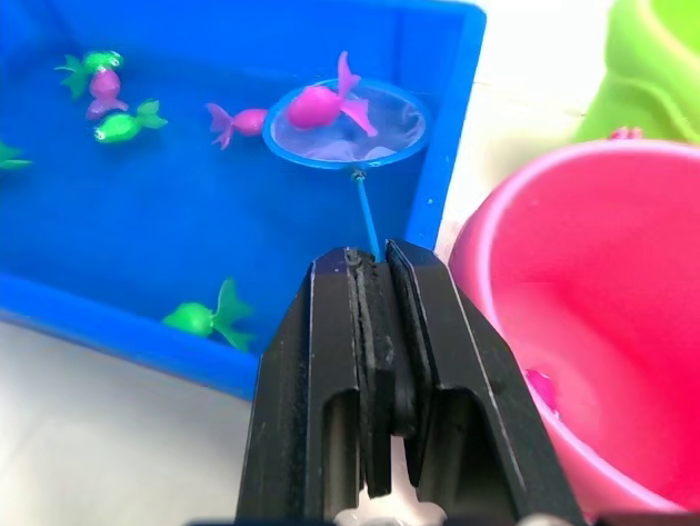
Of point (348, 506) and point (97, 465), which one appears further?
point (97, 465)

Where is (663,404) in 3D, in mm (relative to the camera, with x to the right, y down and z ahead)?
(123, 55, 169)

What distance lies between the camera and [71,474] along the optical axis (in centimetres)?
16.1

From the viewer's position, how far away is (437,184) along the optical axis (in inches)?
6.07

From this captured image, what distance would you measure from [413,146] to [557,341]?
0.339 ft

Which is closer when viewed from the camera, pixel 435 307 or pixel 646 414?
pixel 435 307

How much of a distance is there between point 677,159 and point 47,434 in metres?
0.241

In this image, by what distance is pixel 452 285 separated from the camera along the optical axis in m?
0.071

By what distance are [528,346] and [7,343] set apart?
0.222 metres

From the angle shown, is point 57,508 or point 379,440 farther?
point 57,508

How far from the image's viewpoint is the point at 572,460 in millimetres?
87

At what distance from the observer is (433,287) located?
7.0cm

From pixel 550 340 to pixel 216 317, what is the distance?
140 mm

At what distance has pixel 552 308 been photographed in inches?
7.43

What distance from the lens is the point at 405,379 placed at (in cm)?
6.3

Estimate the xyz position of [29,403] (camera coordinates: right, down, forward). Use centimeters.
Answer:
(-13.0, 5.7, 17.4)

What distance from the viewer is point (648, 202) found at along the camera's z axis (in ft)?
0.472

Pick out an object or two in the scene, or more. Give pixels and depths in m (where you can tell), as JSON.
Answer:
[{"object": "pink fish", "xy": [321, 105], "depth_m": 0.201}, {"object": "net", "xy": [348, 125]}]
